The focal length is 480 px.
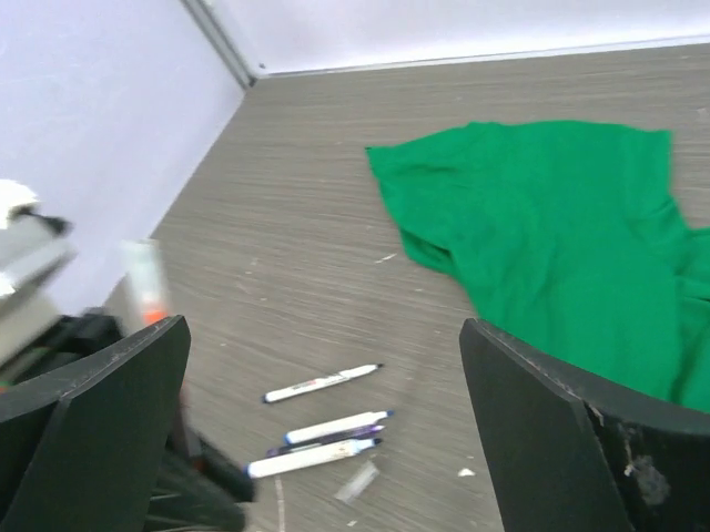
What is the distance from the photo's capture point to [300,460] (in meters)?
0.440

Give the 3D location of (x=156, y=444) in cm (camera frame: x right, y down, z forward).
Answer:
(-5.2, 4.7, 12.2)

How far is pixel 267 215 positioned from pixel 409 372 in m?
0.322

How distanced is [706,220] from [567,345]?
17.1 cm

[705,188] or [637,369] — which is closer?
[637,369]

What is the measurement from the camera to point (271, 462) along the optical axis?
1.476 feet

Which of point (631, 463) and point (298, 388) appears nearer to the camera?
point (631, 463)

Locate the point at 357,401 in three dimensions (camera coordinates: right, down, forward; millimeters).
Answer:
(2, 131, 463)

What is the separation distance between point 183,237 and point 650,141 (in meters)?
0.604

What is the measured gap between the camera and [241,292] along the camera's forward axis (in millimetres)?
607

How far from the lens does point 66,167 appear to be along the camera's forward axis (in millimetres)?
680

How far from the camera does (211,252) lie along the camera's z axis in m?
0.675

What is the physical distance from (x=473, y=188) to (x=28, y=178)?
59.6 centimetres

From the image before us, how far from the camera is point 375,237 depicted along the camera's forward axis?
0.567m

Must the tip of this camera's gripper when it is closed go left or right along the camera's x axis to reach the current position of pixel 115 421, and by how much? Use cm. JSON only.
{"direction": "left", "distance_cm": 4.0}

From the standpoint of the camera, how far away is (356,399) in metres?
0.465

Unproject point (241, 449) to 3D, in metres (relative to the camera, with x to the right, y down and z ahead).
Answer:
(-0.117, 0.189, 0.484)

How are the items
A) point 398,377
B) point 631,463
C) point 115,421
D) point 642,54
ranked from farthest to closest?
point 642,54 → point 398,377 → point 115,421 → point 631,463

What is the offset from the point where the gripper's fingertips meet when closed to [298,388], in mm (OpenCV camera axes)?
(-47, 106, 341)

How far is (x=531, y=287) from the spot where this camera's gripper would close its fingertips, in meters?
0.316

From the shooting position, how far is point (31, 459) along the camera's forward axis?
0.071 meters

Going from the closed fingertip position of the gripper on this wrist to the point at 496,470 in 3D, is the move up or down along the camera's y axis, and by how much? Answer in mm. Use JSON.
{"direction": "down", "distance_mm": 31}

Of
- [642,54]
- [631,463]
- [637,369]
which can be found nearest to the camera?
[631,463]

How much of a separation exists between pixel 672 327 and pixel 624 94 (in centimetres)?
28.7

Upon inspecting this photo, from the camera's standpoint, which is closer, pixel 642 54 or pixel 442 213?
pixel 442 213

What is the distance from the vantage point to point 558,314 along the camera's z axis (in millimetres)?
410

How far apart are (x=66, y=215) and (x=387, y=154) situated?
48.6 centimetres
